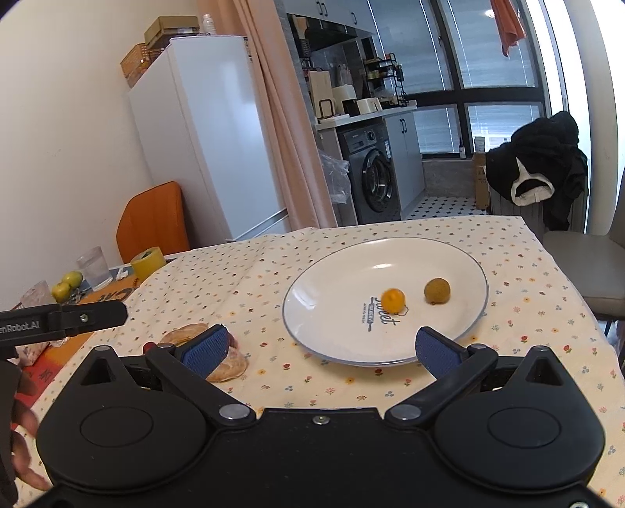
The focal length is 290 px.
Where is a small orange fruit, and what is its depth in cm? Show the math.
Pixel: (393, 300)
Opposite edges: (393, 288), (393, 314)
Apparent size = 314 - 288 = 26 px
Physical size ~ 2.6 cm
Depth = focal length * physical size / apparent size = 290 * 2.6 / 26 = 29.0 cm
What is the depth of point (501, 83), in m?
1.799
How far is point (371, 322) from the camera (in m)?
0.290
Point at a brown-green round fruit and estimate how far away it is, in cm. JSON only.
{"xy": [436, 290], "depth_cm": 27.8}
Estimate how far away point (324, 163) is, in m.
1.476
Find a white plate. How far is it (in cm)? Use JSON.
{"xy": [336, 340], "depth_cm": 27.7}
